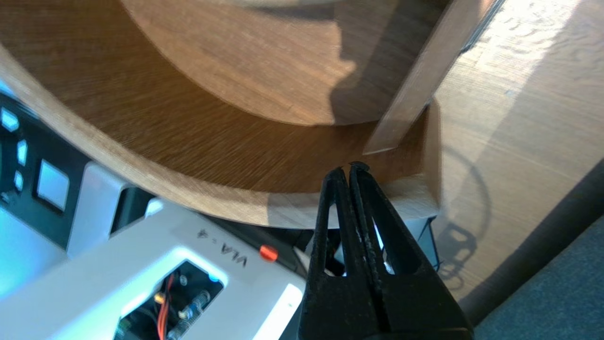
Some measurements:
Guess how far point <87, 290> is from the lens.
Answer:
9.3 inches.
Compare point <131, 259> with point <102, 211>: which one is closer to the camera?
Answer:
That's point <131, 259>.
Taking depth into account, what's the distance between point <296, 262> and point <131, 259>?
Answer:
approx 6.3 inches
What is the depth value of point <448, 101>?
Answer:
The depth is 23.9 inches.
